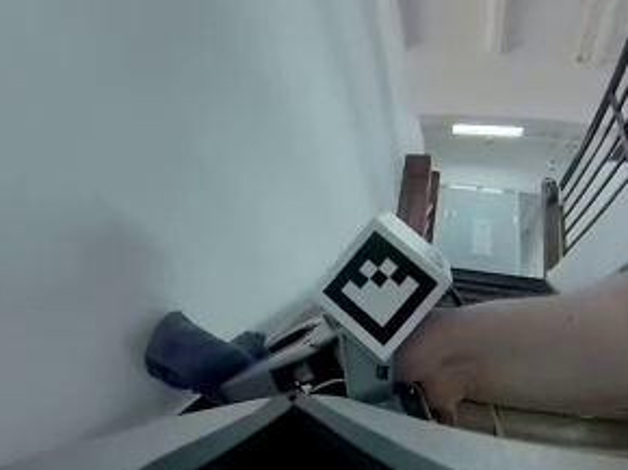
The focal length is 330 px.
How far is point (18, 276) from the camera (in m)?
0.164
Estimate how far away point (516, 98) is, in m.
3.604
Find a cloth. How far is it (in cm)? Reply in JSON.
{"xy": [185, 356], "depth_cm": 25.0}
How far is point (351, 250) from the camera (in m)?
0.205
